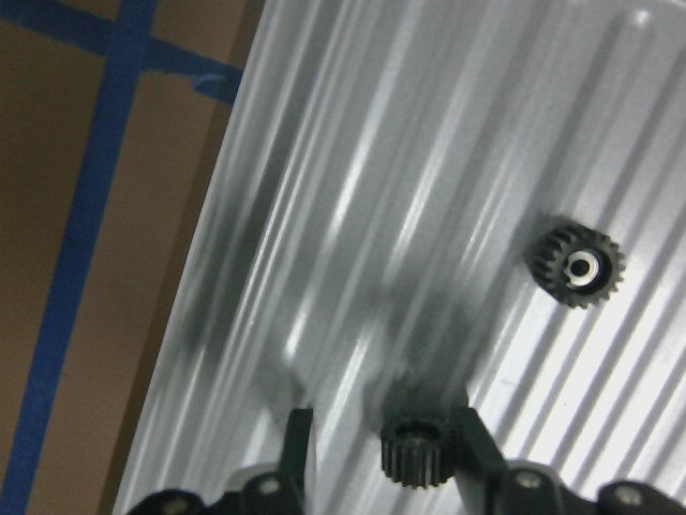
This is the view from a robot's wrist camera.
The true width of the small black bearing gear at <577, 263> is 0.9 inches.
